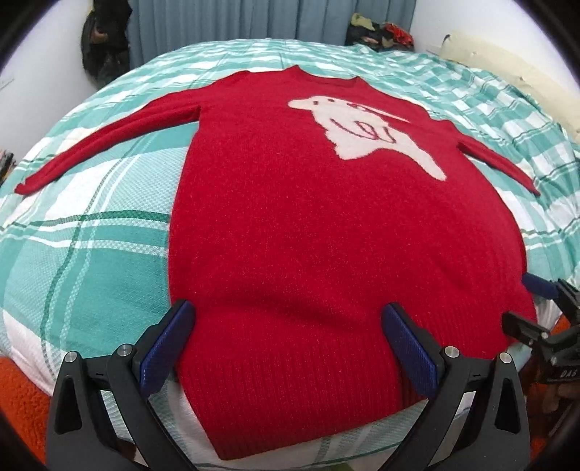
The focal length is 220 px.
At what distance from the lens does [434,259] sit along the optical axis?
0.370 ft

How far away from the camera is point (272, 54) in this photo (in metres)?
0.506

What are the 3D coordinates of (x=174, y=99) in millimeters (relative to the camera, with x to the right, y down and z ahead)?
(-160, -199, 242)

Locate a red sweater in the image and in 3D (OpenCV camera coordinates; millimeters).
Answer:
(326, 225), at (21, -8, 121)

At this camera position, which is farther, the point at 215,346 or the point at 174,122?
the point at 174,122

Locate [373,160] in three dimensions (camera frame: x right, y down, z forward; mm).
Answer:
(70, -65, 166)

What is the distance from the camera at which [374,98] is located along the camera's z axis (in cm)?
32.1

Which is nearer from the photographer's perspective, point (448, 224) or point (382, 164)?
point (448, 224)

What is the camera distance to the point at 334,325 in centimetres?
9.3

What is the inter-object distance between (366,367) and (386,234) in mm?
74

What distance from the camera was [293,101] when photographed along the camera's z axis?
24.6 cm

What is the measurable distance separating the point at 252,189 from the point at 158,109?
0.681ft

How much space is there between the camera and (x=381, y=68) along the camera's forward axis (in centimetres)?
66.3

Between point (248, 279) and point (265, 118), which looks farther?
point (265, 118)

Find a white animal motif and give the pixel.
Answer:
[366, 126]

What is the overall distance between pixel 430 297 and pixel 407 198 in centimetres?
7.4

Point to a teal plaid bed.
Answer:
(90, 253)

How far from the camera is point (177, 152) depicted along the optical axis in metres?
0.159

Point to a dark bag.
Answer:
(105, 43)

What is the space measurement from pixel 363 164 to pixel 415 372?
14.6 centimetres

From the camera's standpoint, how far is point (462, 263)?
0.112 metres
